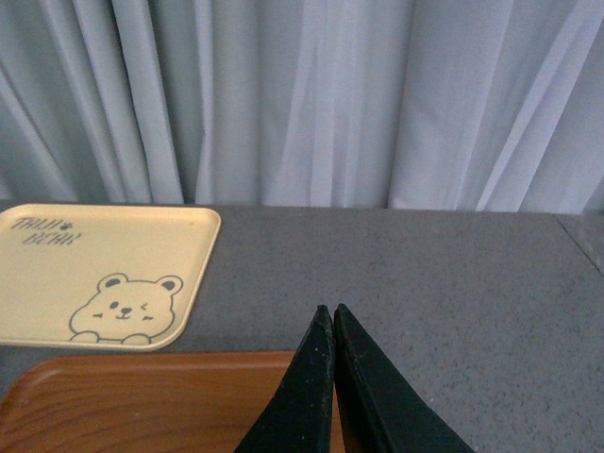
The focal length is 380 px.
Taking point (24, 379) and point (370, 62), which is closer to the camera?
point (24, 379)

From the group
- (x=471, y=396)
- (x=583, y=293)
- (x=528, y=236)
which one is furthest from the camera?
(x=528, y=236)

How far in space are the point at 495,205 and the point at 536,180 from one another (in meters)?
0.059

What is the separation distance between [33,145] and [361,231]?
0.459 m

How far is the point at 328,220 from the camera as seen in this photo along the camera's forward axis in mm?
523

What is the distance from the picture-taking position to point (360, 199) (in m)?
0.562

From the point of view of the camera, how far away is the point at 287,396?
6.7 cm

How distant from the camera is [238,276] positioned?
43.2 centimetres

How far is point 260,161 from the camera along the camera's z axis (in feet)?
1.698

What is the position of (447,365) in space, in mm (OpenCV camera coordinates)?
(132, 122, 339)

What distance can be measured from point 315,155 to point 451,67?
0.185 metres

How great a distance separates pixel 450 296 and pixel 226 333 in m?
0.241

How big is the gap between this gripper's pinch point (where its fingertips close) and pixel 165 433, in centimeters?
25.9

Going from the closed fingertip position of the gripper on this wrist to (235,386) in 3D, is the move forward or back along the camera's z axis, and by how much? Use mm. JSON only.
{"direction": "forward", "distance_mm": 220}

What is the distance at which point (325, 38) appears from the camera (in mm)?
399

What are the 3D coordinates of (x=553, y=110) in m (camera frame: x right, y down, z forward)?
(0.288, -0.138, 0.427)

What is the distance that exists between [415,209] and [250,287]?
270mm

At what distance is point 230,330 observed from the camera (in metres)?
0.372

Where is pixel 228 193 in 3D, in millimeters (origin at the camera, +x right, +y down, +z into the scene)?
(-109, -55, 560)

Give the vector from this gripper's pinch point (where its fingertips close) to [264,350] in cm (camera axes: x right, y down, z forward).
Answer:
(-4.3, 9.0, 25.4)

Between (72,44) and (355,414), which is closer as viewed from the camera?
(355,414)

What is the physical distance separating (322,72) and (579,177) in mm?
367

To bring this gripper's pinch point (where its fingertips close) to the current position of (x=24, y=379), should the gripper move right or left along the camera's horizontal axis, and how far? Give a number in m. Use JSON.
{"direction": "left", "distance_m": 0.246}

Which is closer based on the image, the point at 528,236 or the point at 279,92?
the point at 279,92

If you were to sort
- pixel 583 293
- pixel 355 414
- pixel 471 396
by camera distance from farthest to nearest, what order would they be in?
pixel 583 293 → pixel 471 396 → pixel 355 414

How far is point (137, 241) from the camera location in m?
0.485

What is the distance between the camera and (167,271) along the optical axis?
439 mm
